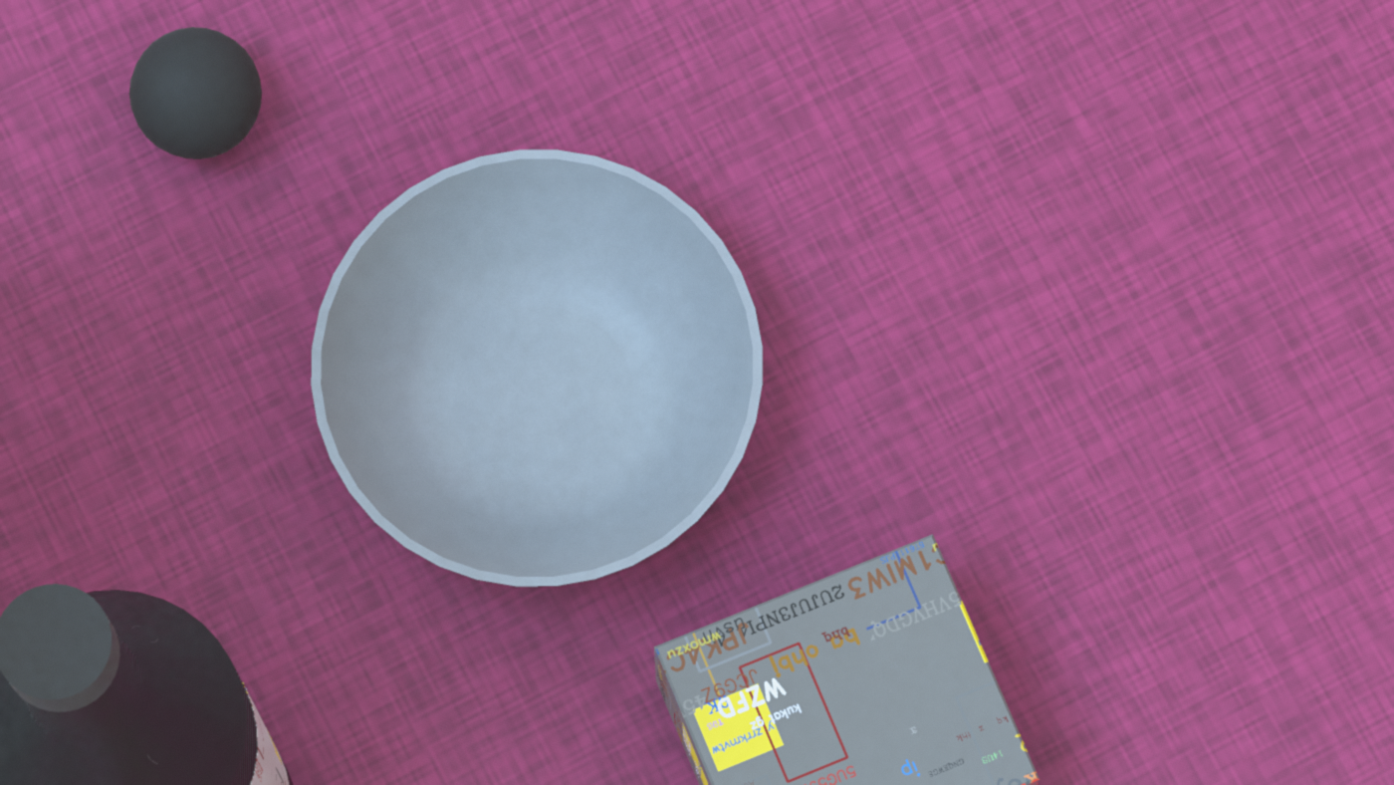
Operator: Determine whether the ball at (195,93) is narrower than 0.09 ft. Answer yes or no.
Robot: no
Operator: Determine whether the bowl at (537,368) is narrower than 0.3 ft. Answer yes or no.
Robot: no
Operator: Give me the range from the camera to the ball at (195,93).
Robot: 4.9 ft
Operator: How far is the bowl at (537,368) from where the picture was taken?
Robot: 5.0 ft
